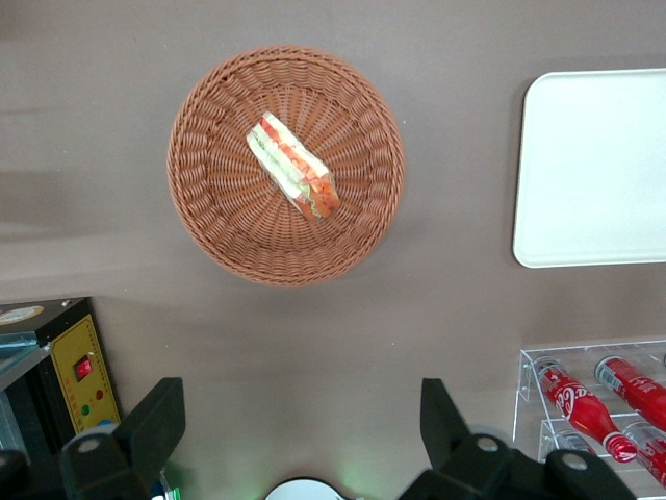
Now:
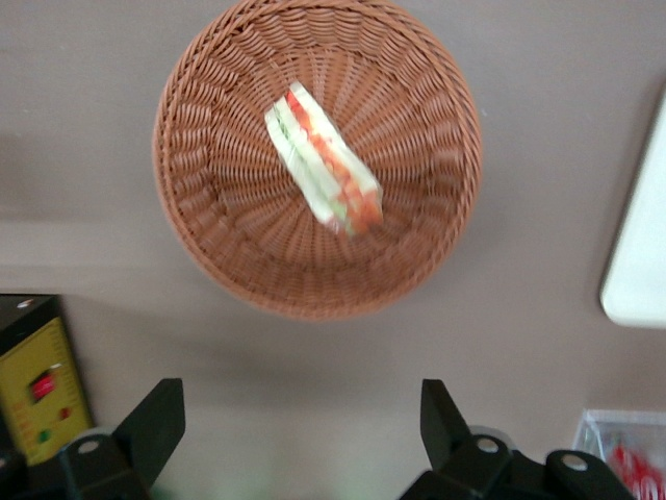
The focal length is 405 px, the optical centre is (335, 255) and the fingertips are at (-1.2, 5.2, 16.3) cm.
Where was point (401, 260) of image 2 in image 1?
[357, 234]
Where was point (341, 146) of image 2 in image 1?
[302, 149]
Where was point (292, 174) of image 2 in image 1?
[270, 172]
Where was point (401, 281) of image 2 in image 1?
[359, 247]
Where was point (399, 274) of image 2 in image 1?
[356, 243]
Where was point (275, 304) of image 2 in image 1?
[266, 276]
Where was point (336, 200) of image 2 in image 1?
[301, 183]
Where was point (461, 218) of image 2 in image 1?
[395, 195]
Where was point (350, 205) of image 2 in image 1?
[311, 186]
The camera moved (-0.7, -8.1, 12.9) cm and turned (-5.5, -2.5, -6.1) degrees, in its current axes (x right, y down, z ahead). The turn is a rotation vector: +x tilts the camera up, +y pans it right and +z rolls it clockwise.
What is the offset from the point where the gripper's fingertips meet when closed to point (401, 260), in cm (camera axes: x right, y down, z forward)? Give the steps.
Same point in image 1: (357, 234)
Lens distortion: small
Without the rotation = (357, 234) rotated by (5.5, 2.5, 6.1) degrees = (379, 198)
Disparity in y = 198 - 260 = -62 px
Pixels from centre = 198 - 255 = -57 px
Depth = (focal length · move down - pixels from centre · move ahead) / disparity = (405 · (-8.1) - (-57) · 12.9) / (-62) = (-3280.5 - (-735.3)) / (-62) = -2545.2 / (-62) = 41.1 cm
Right of the camera = (x - centre x) · depth / focal length = (401 - 335) · 41.1 / 405 = 6.7 cm
Down from the camera = (y - centre y) · depth / focal length = (260 - 255) · 41.1 / 405 = 0.5 cm
Offset = (right, down, depth) - fingertips = (6.7, 0.5, 41.1) - (-1.2, 5.2, 16.3) = (7.9, -4.7, 24.8) cm
If I closed now, would that point be between the fingertips? no
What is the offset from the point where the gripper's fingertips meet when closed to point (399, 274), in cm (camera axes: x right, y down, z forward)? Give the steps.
Same point in image 1: (356, 243)
Lens distortion: small
Without the rotation = (356, 243) rotated by (5.5, 2.5, 6.1) degrees = (377, 207)
Disparity in y = 207 - 274 = -67 px
Pixels from centre = 207 - 255 = -48 px
Depth = (focal length · move down - pixels from centre · move ahead) / disparity = (405 · (-8.1) - (-48) · 12.9) / (-67) = (-3280.5 - (-619.2)) / (-67) = -2661.3 / (-67) = 39.7 cm
Right of the camera = (x - centre x) · depth / focal length = (399 - 335) · 39.7 / 405 = 6.3 cm
Down from the camera = (y - centre y) · depth / focal length = (274 - 255) · 39.7 / 405 = 1.9 cm
Offset = (right, down, depth) - fingertips = (6.3, 1.9, 39.7) - (-1.2, 5.2, 16.3) = (7.5, -3.3, 23.4) cm
If I closed now, would that point be between the fingertips? no
